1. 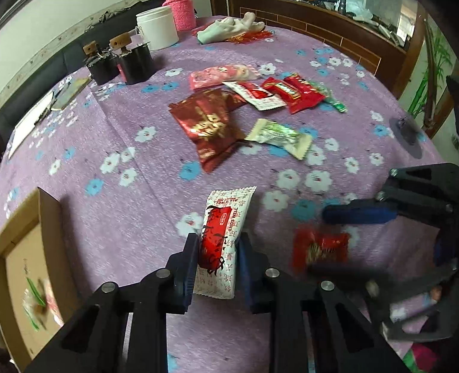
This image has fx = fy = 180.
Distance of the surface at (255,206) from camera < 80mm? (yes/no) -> no
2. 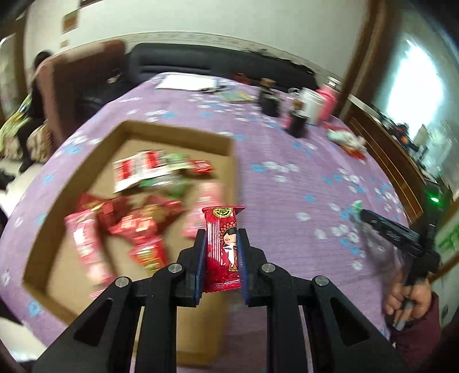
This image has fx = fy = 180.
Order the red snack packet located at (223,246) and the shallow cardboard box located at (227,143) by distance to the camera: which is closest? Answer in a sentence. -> The red snack packet is nearer.
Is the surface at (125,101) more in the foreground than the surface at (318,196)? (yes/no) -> no
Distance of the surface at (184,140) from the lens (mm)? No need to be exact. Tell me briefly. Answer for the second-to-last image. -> Looks like 171mm.
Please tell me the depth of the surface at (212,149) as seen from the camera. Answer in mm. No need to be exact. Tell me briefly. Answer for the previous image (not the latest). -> 147mm, roughly.
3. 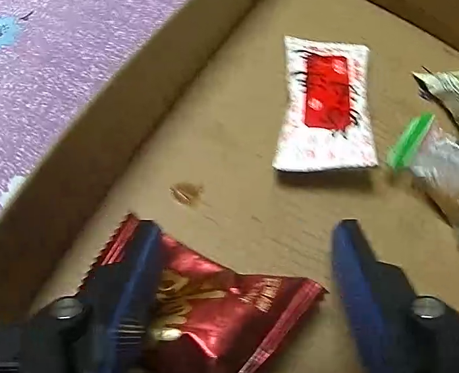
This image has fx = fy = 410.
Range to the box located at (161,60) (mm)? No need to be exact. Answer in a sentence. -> Its depth is about 137mm.
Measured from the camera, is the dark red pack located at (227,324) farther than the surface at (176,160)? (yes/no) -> no
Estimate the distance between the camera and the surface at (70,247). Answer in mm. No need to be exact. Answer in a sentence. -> It's 130mm away.
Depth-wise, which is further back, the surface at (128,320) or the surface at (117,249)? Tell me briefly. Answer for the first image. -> the surface at (117,249)
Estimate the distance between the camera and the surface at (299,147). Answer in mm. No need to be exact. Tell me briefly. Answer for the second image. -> About 382mm.
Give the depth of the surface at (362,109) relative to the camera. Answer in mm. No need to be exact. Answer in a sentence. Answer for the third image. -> The depth is 146mm.
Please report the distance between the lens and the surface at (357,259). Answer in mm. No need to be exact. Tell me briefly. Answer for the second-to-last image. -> Looks like 204mm.
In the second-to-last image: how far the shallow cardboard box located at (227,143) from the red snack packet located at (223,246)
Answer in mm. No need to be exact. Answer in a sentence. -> It comes to 208mm.
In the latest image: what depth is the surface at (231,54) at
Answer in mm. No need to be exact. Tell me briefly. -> Approximately 172mm.
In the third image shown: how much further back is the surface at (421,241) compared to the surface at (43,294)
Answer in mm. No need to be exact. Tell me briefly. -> About 22mm further away.
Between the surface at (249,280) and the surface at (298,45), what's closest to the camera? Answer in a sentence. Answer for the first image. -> It's the surface at (249,280).
